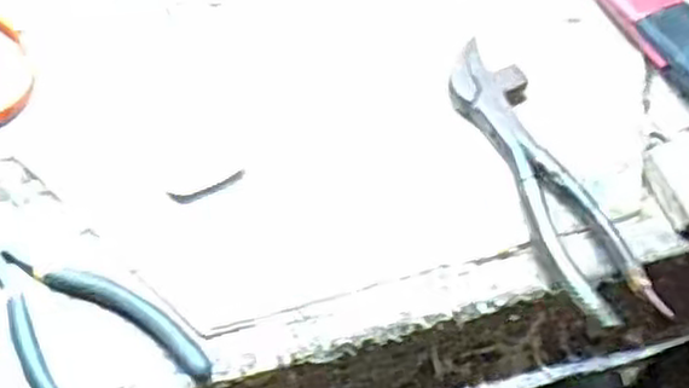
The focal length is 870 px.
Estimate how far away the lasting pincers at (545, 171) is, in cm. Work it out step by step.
Opposite edges: (456, 58), (622, 323)
True size ~ 16.9 cm
Size in the image = sqrt((622 - 456)**2 + (323 - 58)**2) = 313 px
Depth = focal length * true size / size in the image = 870 * 16.9 / 313 = 47.0 cm
